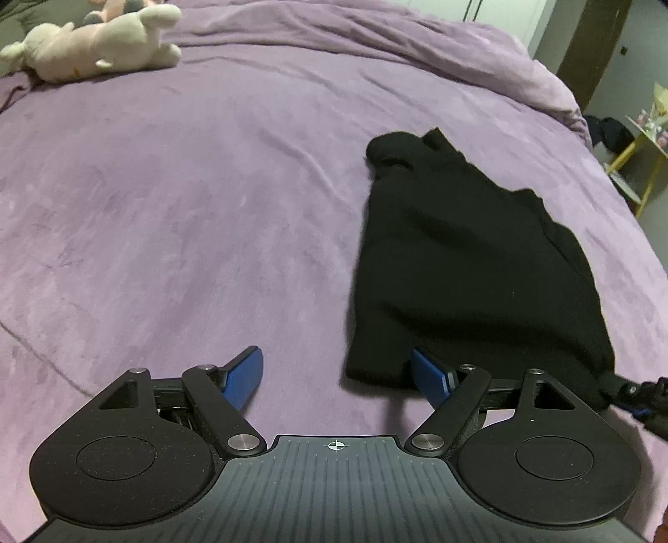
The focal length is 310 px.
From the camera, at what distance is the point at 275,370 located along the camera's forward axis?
0.518ft

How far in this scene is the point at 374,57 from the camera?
2.071 feet

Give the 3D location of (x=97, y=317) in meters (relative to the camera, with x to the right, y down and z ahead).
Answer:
(-0.148, 0.026, 0.153)

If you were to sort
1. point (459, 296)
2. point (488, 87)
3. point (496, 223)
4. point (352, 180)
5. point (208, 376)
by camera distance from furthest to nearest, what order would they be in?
point (488, 87)
point (352, 180)
point (496, 223)
point (459, 296)
point (208, 376)

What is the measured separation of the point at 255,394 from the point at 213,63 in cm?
60.3

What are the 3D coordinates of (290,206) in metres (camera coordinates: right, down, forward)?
(-0.035, -0.054, 0.241)

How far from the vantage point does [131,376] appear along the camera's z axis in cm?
8.2

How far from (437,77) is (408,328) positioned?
703 millimetres

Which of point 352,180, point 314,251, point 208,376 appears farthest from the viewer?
point 352,180

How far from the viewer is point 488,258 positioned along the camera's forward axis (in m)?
0.20

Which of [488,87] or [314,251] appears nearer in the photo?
[314,251]

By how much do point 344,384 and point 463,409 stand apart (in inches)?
3.71

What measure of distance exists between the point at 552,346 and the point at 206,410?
20.6 cm

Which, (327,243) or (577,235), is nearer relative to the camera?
(327,243)

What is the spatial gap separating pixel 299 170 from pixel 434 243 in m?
0.14

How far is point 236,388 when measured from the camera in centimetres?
10.4

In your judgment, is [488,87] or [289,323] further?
[488,87]

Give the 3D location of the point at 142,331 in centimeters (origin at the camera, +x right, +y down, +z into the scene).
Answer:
(-11.2, 3.3, 15.5)

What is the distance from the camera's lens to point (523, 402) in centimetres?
7.0

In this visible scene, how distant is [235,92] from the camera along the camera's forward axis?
15.04 inches

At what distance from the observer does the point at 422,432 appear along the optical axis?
6.4 centimetres

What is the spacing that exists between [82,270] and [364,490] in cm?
22.5

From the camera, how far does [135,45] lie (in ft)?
1.24
